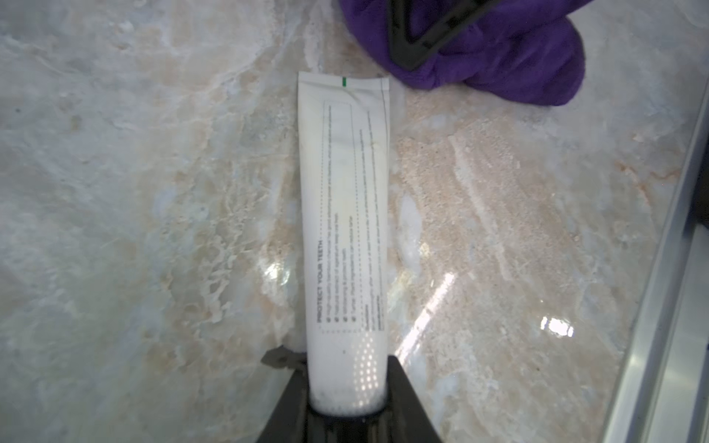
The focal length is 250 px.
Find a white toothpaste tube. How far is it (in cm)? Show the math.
Location: (346, 215)
Edge pixels: (343, 78), (343, 415)
Apparent span = 415 − 78 = 337 px
Physical span ≈ 13.9 cm
Distance = focal length × physical span / apparent span = 250 × 13.9 / 337 = 10.3 cm
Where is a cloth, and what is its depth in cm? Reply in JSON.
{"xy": [499, 50], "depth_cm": 13.1}
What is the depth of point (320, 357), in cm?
8.2
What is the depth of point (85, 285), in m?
0.094
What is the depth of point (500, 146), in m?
0.145
